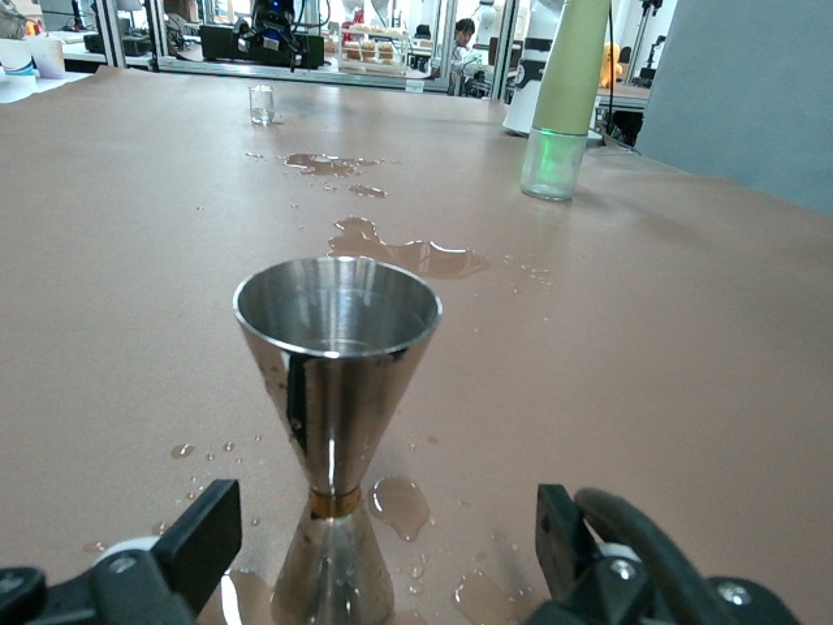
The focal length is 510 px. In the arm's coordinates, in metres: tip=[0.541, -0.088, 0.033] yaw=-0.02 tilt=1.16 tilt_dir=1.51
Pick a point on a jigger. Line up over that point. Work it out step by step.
Jigger: pixel (336, 328)
Spot straight below the gripper: (388, 508)
Error right in the picture ≈ -0.017 m
Error up in the picture ≈ 0.010 m
Picture right, in the arm's axes = (cos(yaw), sin(yaw)) = (cos(-0.02), sin(-0.02)) = (1.000, -0.020)
Picture up, in the arm's axes = (-sin(yaw), cos(yaw)) = (0.020, 1.000)
Move = error right * picture right + error up * picture up = -0.017 * (1.000, -0.020) + 0.010 * (0.020, 1.000) = (-0.017, 0.010) m
Goal = tip + move = (0.541, -0.088) + (-0.017, 0.010) = (0.524, -0.078) m
Length of the move = sqrt((-0.017)^2 + 0.010^2) = 0.01972 m
Lined up before the move (within 0.02 m)? 0.01972 < 0.02, so yes
